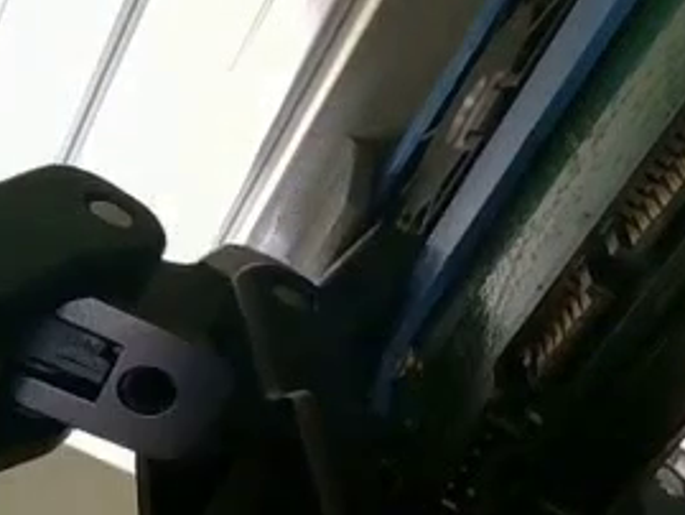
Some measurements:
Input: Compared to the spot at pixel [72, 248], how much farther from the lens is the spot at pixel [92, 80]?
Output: about 136 millimetres
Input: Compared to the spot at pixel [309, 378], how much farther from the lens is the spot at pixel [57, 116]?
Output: about 138 millimetres
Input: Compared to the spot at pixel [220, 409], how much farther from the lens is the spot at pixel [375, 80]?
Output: about 122 millimetres
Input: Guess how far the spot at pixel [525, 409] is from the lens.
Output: about 89 millimetres
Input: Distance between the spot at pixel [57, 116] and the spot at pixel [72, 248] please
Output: about 149 millimetres
